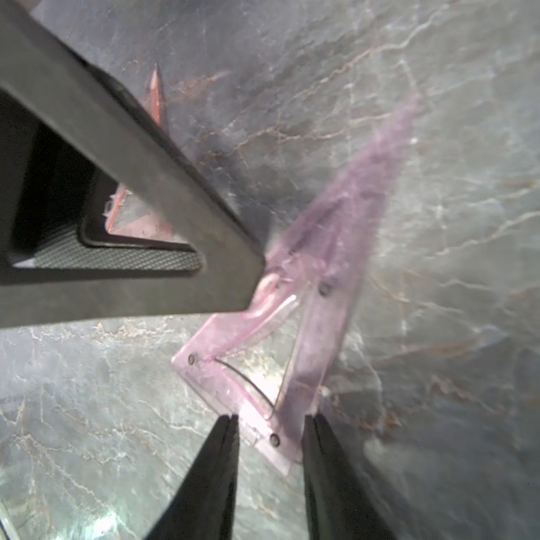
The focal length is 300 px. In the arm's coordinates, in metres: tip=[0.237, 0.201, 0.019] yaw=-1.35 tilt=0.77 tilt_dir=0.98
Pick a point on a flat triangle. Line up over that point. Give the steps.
Flat triangle: pixel (320, 299)
Spot straight below the gripper: (286, 423)
Gap right in the image ≈ 0.013 m
Gap up in the image ≈ 0.040 m
Image right, in the arm's axes = (cos(yaw), sin(yaw)) = (cos(-1.35), sin(-1.35)) = (0.219, -0.976)
Image up, in the arm's axes = (-sin(yaw), cos(yaw)) = (0.976, 0.219)
Move = gap right * image right + gap up * image up = 0.013 * (0.219, -0.976) + 0.040 * (0.976, 0.219) = (0.042, -0.004) m
Goal = tip + move = (0.237, 0.201) + (0.042, -0.004) = (0.279, 0.197) m
Length of the move = sqrt(0.042^2 + (-0.004)^2) = 0.042 m
Lined up to begin with (within 0.02 m)? 0.042 >= 0.02, so no
